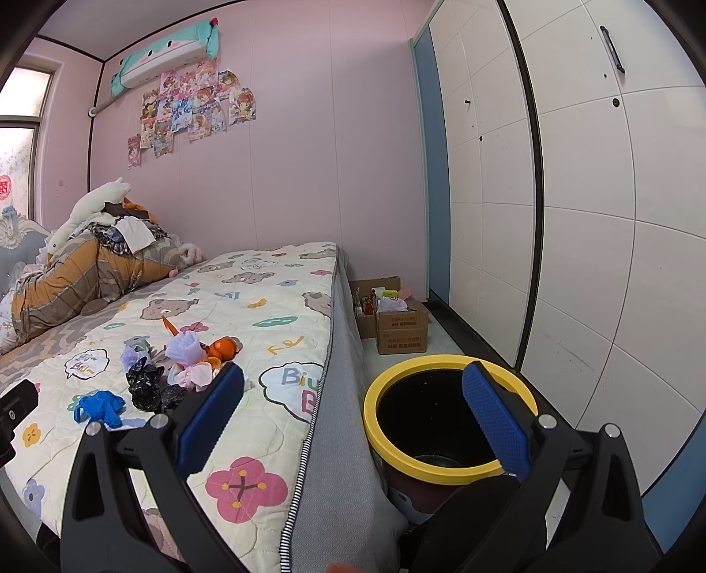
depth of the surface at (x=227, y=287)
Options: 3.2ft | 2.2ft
3.2ft
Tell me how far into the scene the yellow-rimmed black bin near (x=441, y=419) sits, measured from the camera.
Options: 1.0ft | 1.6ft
1.6ft
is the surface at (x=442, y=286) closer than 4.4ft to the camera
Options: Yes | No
No
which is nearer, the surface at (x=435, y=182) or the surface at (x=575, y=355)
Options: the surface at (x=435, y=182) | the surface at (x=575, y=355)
the surface at (x=575, y=355)
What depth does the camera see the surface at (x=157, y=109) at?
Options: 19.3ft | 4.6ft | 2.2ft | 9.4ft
4.6ft
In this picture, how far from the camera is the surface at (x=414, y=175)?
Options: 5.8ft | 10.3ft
5.8ft
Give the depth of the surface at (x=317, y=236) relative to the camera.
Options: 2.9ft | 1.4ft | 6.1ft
6.1ft
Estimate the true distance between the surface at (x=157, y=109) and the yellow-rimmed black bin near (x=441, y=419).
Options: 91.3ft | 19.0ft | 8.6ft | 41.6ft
8.6ft
